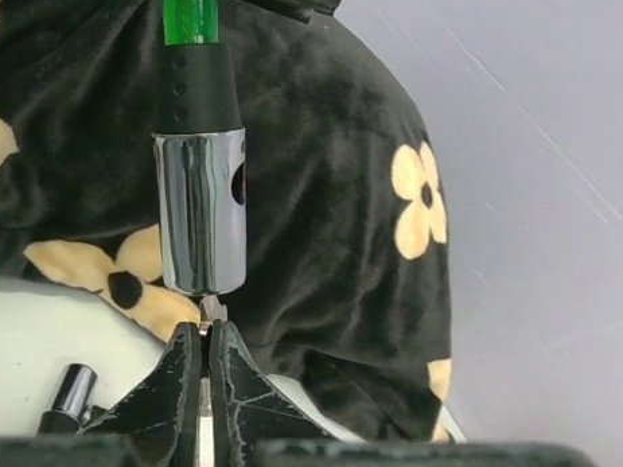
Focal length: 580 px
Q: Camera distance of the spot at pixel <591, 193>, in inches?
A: approximately 23.4in
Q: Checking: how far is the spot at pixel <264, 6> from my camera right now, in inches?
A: approximately 5.5in
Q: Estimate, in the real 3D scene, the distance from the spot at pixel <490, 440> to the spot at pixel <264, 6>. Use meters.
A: approximately 0.610m
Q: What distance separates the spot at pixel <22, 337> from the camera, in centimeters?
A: approximately 36.5cm
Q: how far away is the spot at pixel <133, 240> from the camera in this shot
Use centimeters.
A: approximately 39.4cm
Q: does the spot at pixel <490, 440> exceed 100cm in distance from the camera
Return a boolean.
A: false
